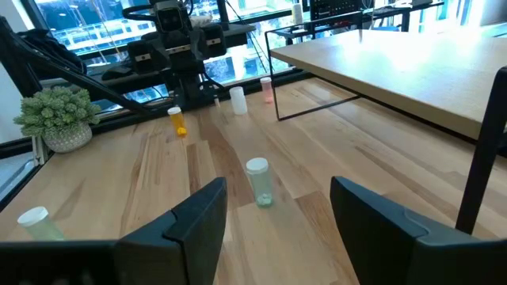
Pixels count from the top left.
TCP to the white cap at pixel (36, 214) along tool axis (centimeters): 15.1
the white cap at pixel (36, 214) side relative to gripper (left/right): left
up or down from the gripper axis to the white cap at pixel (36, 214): down
